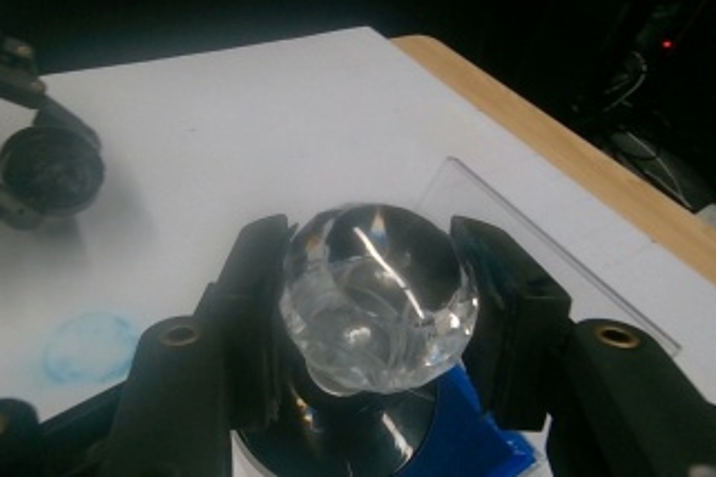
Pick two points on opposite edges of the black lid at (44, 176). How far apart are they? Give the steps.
True size ≈ 4.8 cm
Edge pixels: (27, 204), (72, 135)
Size in pixels = sqrt((72 - 27)^2 + (204 - 135)^2) = 82 px
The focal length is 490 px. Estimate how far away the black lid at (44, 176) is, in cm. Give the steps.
Depth = focal length * true size / size in pixels = 490 * 4.8 / 82 = 28.7 cm
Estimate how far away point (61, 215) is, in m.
0.29
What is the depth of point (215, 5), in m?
0.67
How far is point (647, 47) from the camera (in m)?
1.63
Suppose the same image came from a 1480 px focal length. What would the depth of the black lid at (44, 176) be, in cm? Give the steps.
Depth = focal length * true size / size in pixels = 1480 * 4.8 / 82 = 86.6 cm
